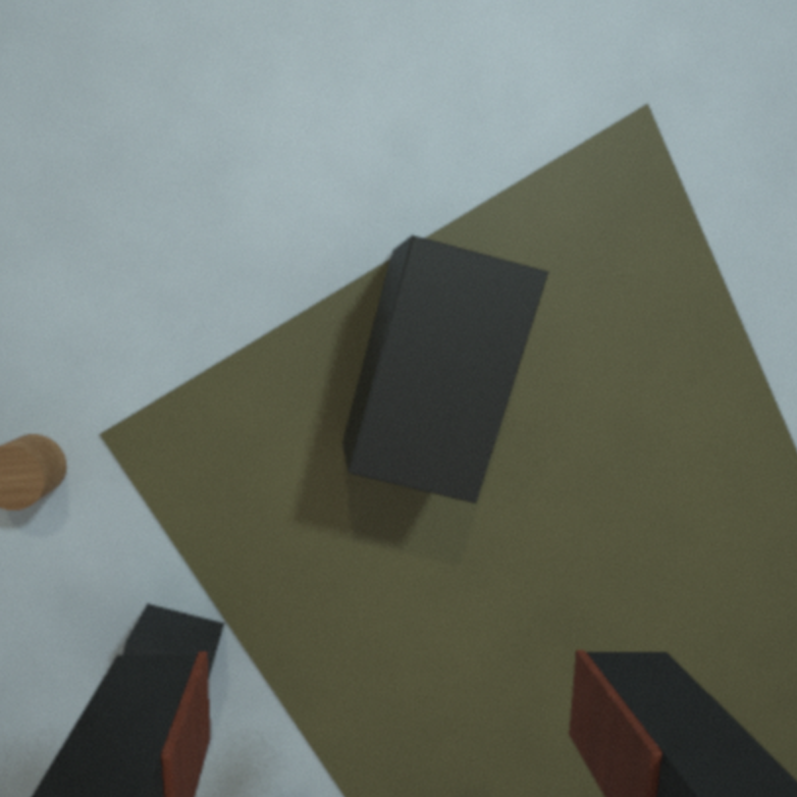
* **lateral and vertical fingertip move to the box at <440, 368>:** 2.8 cm to the right / 4.0 cm up.
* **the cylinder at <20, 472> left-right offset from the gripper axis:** 13.0 cm to the left.
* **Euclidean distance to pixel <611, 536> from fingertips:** 22.6 cm.
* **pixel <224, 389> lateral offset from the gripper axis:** 5.2 cm to the left.
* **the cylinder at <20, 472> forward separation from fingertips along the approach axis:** 16.1 cm.
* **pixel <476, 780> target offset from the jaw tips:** 6.3 cm to the right / 16.4 cm down / 18.8 cm forward.
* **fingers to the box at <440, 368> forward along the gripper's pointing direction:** 13.1 cm.
